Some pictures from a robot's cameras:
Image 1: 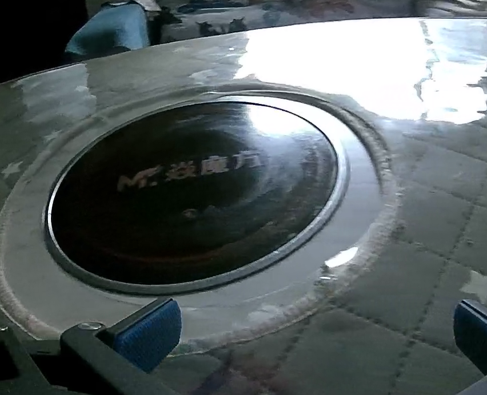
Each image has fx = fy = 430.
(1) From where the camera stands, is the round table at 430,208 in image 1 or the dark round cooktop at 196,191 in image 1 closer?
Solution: round table
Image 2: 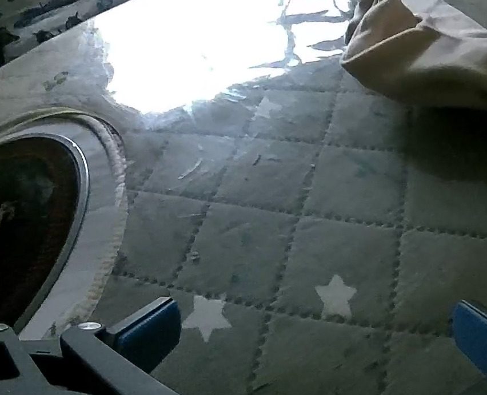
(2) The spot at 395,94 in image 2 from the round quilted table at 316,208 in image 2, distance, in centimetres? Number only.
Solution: 8.7
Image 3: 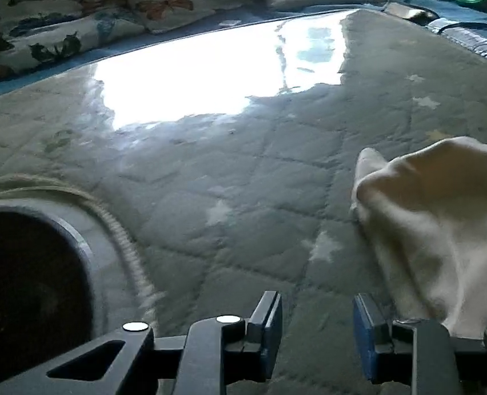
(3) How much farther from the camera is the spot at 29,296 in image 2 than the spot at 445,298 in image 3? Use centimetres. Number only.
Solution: 4.6
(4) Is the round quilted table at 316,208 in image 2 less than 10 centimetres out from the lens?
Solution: No.
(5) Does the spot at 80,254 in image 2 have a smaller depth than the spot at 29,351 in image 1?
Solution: No.
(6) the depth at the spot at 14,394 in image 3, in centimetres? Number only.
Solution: 6.9
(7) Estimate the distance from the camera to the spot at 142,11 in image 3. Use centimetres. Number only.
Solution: 160.3
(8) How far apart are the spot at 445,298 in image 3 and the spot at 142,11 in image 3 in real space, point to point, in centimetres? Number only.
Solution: 171.9
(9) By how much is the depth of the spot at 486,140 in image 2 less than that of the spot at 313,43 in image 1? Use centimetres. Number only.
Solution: 29.9
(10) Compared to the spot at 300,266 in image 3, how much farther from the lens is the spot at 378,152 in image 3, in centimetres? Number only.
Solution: 7.6
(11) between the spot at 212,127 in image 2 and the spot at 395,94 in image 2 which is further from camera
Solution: spot at 212,127 in image 2
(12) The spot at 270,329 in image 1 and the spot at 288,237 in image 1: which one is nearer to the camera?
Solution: spot at 270,329 in image 1
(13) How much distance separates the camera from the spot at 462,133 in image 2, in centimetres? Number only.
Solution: 22.6
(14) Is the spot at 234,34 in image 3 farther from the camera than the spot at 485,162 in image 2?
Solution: Yes.
